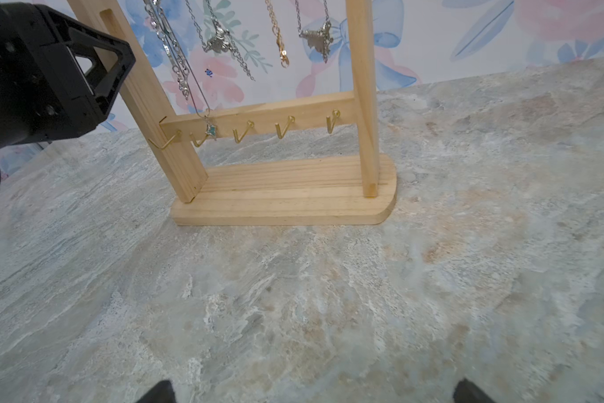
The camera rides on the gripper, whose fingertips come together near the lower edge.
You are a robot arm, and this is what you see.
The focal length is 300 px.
In which direction and by how much should the end effector translate sideways to align with the jewelry display stand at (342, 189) (millimetres)? Use signs: + is right.
+21
What is the remaining forward travel for the fingers to reach the jewelry display stand (millimetres)?
223
